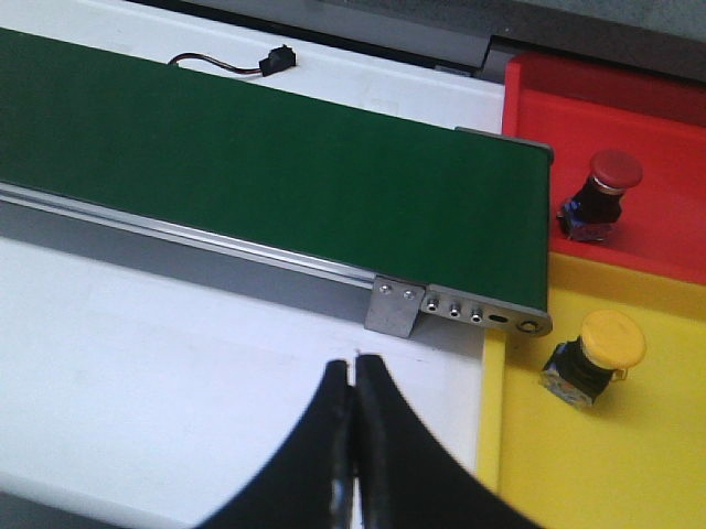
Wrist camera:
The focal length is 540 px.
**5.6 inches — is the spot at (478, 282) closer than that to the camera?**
nope

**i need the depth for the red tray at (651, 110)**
approx. 22.0 inches

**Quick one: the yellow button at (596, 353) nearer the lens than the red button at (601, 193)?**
yep

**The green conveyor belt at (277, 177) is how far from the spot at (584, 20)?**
approx. 12.9 inches

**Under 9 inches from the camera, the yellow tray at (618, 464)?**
nope

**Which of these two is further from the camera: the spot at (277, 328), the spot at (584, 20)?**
the spot at (584, 20)

